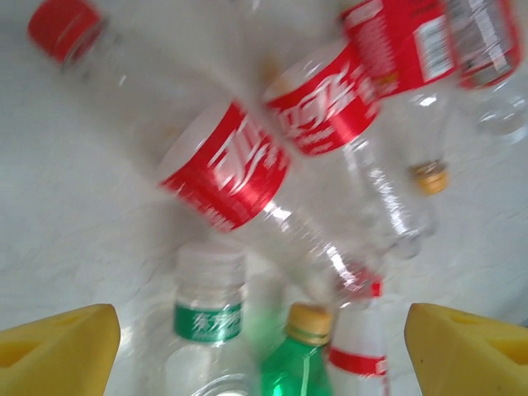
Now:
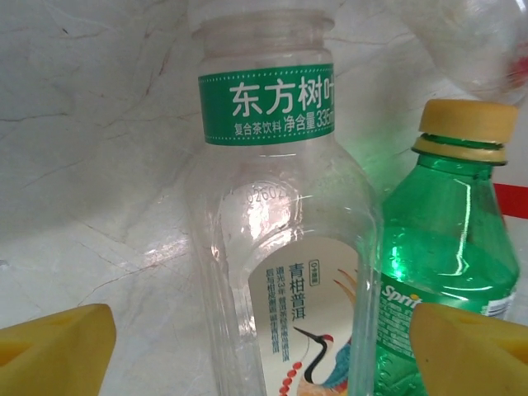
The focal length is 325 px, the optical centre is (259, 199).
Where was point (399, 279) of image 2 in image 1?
out of view
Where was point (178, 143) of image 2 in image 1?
[148, 321]
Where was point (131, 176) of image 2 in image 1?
hidden
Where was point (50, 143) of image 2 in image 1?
hidden
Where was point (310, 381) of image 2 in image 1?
out of view
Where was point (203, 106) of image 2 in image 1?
[176, 316]
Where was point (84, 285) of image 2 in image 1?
out of view
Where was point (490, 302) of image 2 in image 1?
out of view
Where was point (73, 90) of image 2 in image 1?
[94, 291]
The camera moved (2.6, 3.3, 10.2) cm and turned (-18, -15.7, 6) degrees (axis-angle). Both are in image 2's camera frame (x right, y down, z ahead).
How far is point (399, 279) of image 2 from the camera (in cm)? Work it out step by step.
Match in image 1: out of view, so can't triangulate
Estimated depth ≈ 11.8 cm
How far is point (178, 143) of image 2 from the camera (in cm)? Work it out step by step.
Match in image 1: (148, 321)
Lens distortion: small
With the camera's turn undone = (148, 321) rotated by (18, 15.7, -6) degrees = (252, 215)
Disparity in x = 252 − 178 = 74 px
Pixels from centre = 252 − 259 = -7 px
Depth = (focal length × move right − pixels from centre × move ahead) ÷ disparity = (325 × 2.6 − (-7) × 10.2) ÷ 74 = (845 − (-71.4)) ÷ 74 = 916.4 ÷ 74 = 12.4 cm
